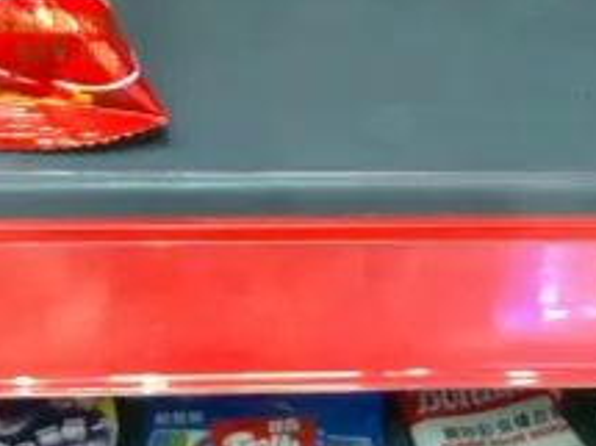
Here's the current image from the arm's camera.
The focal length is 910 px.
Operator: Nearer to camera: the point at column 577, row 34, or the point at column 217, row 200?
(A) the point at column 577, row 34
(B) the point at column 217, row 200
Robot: (B)
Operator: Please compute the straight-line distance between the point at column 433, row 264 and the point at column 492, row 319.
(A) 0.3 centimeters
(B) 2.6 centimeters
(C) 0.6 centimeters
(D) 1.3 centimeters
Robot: (B)
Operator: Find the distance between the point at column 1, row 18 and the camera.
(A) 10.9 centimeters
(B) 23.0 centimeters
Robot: (B)
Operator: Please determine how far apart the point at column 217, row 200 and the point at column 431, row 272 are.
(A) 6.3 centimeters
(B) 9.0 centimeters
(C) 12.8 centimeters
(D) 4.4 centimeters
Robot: (A)
